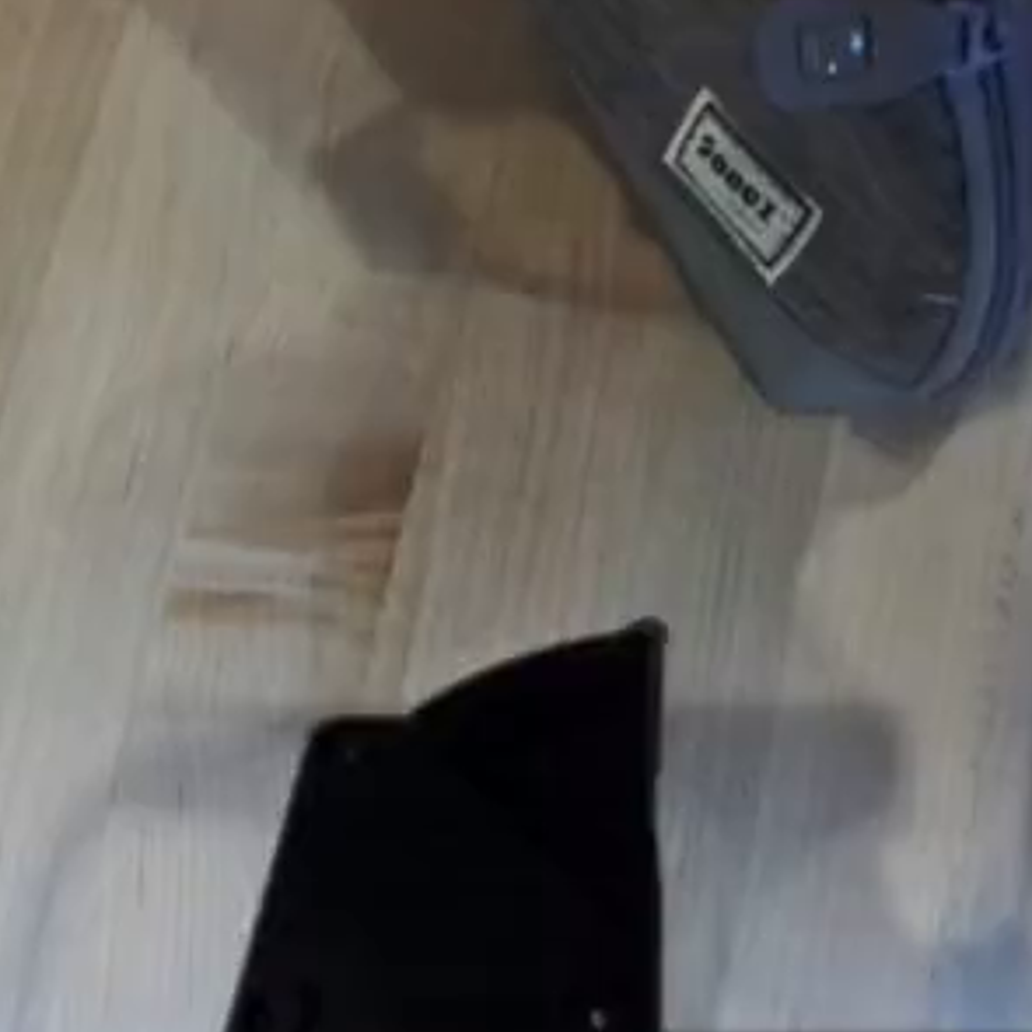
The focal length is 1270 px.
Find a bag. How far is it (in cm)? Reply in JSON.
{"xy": [809, 85], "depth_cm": 23.0}
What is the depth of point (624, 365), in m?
0.299
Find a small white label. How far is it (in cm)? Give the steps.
Position in the image: (764, 215)
Endpoints: (680, 127), (799, 250)
Apparent span = sqrt((799 - 680)^2 + (250 - 127)^2) = 171 px
Physical span: about 3.7 cm
Distance = focal length * physical span / apparent span = 1270 * 3.7 / 171 = 27.5 cm
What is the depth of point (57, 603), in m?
0.278
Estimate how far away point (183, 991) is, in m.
0.266
